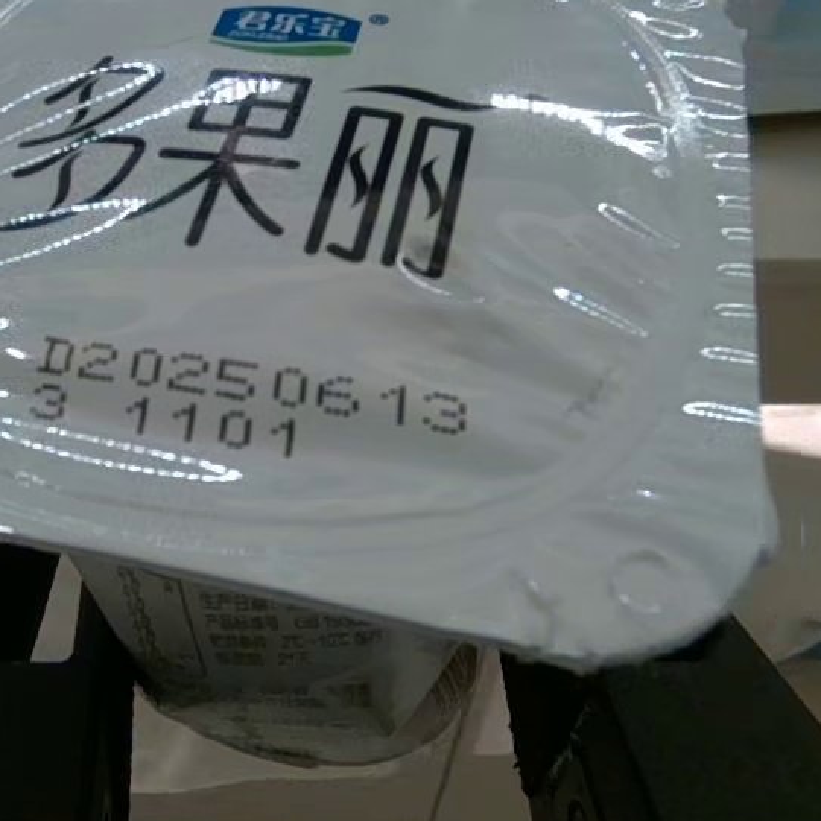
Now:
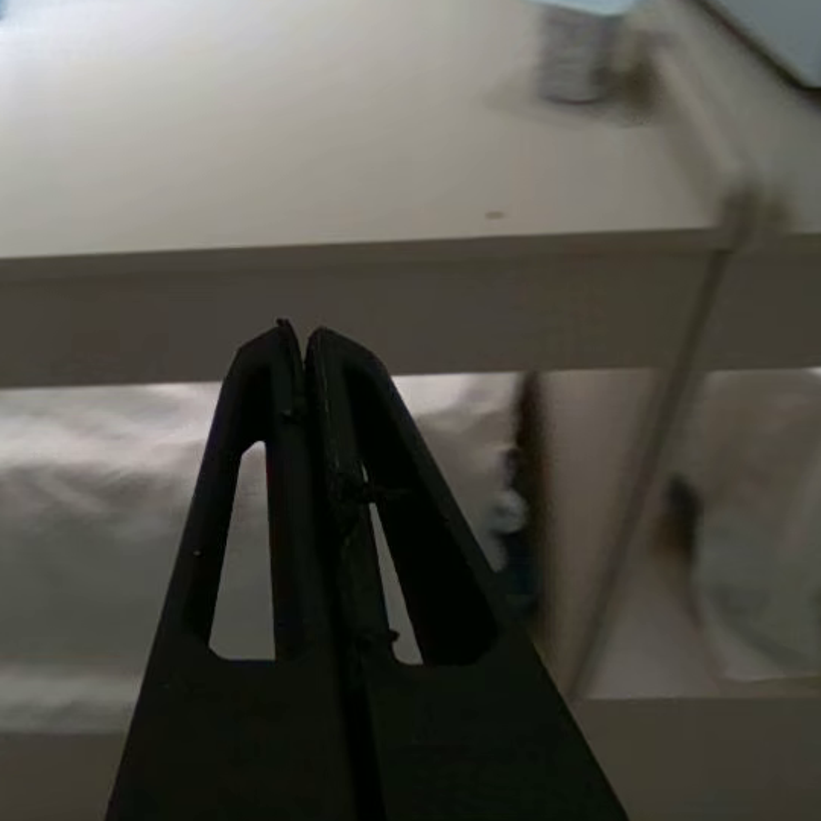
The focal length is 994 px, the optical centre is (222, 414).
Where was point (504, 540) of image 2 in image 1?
hidden
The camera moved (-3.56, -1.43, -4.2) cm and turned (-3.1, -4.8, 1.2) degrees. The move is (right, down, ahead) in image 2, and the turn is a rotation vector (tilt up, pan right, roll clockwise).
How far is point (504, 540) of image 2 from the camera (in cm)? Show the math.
Match in image 1: hidden, so can't triangulate
Depth by eye ≈ 85.0 cm
